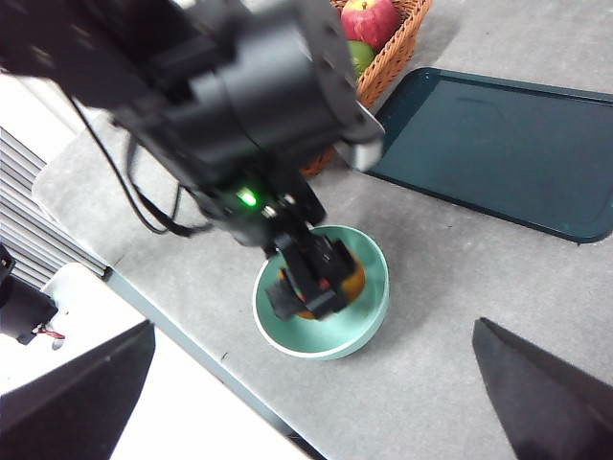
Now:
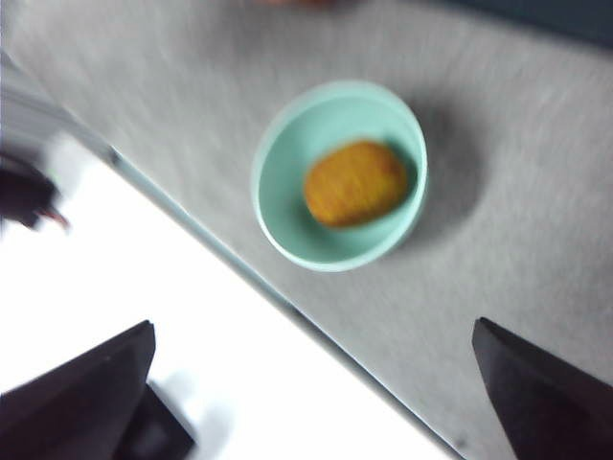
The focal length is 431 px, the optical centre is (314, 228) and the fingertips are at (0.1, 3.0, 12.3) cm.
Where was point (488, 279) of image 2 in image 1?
[436, 378]
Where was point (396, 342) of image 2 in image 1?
[362, 436]
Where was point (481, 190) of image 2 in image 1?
[427, 309]
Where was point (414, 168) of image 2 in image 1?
[379, 285]
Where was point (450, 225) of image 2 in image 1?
[405, 335]
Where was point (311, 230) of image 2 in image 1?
[289, 322]
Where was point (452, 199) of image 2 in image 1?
[406, 315]
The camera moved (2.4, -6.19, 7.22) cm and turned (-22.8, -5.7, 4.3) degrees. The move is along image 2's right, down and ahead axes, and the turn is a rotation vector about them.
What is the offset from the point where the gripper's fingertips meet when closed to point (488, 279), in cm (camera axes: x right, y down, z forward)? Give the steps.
In image 1: (436, 378)
Lens distortion: small
With the camera's turn undone = (436, 378) rotated by (22.8, 5.7, -4.3) degrees = (481, 192)
Disparity in y = 192 − 279 = -87 px
Pixels from centre = 192 − 228 = -36 px
Depth = (focal length × move down − pixels from centre × move ahead) / disparity = (431 × (-6.19) − (-36) × 7.22) / (-87) = (-2667.89 − (-259.92)) / (-87) = -2407.97 / (-87) = 27.7 cm
Right of the camera = (x − centre x) × depth / focal length = (488 − 314) × 27.7 / 431 = 11.2 cm
Down from the camera = (y − centre y) × depth / focal length = (279 − 228) × 27.7 / 431 = 3.3 cm
From the fingertips = (right, down, depth) − fingertips = (11.2, 3.3, 27.7) − (0.1, 3.0, 12.3) = (11.1, 0.3, 15.4) cm
Between the fingers? no
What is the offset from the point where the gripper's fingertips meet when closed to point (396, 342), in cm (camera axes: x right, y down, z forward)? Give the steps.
In image 1: (362, 436)
Lens distortion: small
With the camera's turn undone = (362, 436) rotated by (22.8, 5.7, -4.3) degrees = (408, 247)
Disparity in y = 247 − 342 = -95 px
Pixels from centre = 247 − 228 = 19 px
Depth = (focal length × move down − pixels from centre × move ahead) / disparity = (431 × (-6.19) − 19 × 7.22) / (-95) = (-2667.89 − 137.18) / (-95) = -2805.07 / (-95) = 29.5 cm
Right of the camera = (x − centre x) × depth / focal length = (396 − 314) × 29.5 / 431 = 5.6 cm
Down from the camera = (y − centre y) × depth / focal length = (342 − 228) × 29.5 / 431 = 7.8 cm
From the fingertips = (right, down, depth) − fingertips = (5.6, 7.8, 29.5) − (0.1, 3.0, 12.3) = (5.5, 4.8, 17.2) cm
Between the fingers? no
